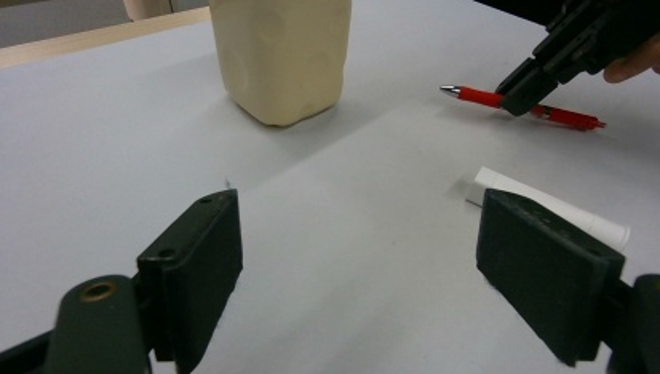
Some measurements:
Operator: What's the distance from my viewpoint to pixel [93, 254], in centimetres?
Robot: 19.3 cm
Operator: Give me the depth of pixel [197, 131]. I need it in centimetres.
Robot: 27.4 cm
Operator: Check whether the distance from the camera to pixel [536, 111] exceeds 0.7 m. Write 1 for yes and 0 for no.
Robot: 0
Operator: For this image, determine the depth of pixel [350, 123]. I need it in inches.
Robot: 11.6 in
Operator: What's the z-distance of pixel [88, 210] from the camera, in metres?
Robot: 0.214 m
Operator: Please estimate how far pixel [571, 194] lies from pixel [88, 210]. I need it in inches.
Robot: 13.0 in
